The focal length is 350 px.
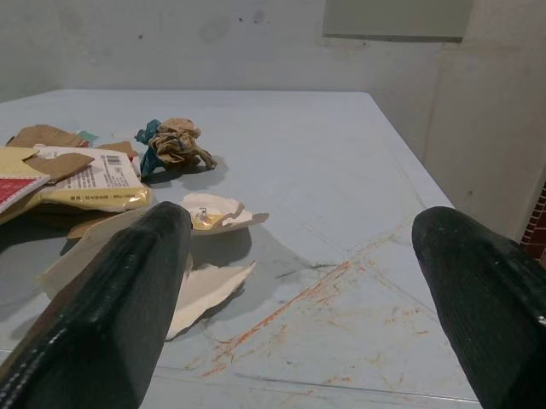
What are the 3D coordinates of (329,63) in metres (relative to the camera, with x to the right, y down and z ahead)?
(0.138, -0.323, 0.825)

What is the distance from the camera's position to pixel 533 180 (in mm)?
868

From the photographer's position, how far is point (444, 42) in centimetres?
78.9

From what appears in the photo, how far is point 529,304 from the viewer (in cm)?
6.0

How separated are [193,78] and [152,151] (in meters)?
0.592

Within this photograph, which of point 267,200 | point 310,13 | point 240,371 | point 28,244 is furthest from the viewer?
point 310,13

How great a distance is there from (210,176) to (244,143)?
116mm

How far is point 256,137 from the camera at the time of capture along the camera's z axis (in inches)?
19.01

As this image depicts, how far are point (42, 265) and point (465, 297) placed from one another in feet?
0.799

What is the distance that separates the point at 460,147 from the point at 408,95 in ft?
0.618

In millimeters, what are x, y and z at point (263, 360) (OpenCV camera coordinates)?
(-4, 75, 161)

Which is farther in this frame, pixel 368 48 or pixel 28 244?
pixel 368 48

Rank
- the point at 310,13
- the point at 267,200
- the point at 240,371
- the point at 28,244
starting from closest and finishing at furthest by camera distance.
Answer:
the point at 240,371, the point at 28,244, the point at 267,200, the point at 310,13

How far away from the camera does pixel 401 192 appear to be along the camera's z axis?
33.0 centimetres

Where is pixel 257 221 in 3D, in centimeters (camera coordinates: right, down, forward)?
(-0.9, 1.5, 22.5)

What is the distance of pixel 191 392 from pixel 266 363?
0.114 feet

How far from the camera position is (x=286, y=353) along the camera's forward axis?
16.5 centimetres

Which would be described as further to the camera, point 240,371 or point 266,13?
point 266,13

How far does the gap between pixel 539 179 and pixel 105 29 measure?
1.132m

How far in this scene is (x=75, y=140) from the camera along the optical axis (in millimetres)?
367

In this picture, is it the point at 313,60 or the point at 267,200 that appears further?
the point at 313,60

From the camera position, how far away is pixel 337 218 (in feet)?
0.932

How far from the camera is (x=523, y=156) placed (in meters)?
0.852
